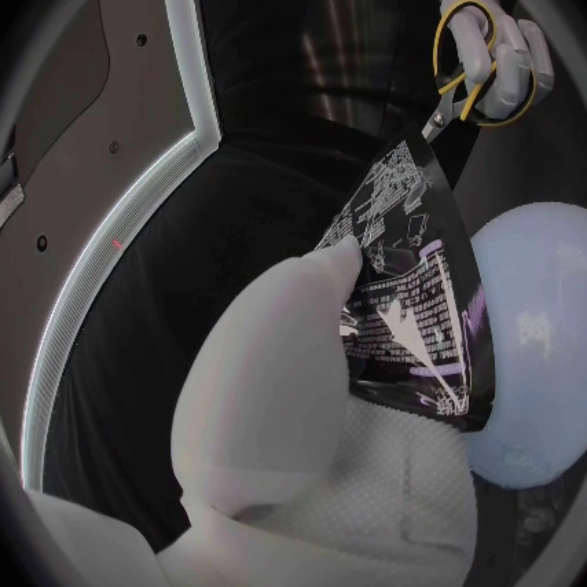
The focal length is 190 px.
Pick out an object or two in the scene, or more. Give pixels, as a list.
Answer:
- packet (414,308)

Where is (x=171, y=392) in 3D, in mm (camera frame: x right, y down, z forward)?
(-491, 313, 618)

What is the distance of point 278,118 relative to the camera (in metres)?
1.080

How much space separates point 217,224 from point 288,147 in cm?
69.9

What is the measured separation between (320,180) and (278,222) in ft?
1.270

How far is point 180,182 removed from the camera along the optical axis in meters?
1.172

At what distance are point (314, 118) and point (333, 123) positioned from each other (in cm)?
12.8

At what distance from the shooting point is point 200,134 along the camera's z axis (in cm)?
113.3

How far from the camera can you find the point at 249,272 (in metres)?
0.823

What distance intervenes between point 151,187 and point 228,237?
2.344 feet

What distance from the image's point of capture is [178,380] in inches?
25.13

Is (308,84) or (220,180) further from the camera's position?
(220,180)

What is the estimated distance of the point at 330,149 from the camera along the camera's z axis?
1.115m

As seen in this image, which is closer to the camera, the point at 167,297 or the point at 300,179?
the point at 167,297

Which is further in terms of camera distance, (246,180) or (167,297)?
(246,180)

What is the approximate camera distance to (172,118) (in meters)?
0.899

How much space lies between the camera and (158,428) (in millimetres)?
559

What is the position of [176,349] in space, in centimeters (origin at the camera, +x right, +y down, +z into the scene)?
(-49.2, 18.8, 68.9)
